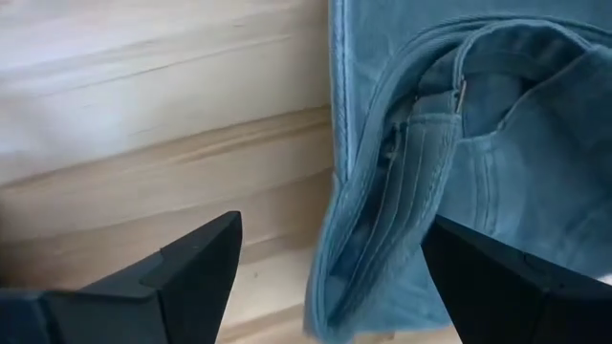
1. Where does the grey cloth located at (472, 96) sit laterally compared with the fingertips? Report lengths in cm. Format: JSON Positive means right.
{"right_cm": 6.6}
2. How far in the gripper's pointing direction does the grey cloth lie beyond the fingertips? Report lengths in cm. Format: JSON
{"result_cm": 5.0}
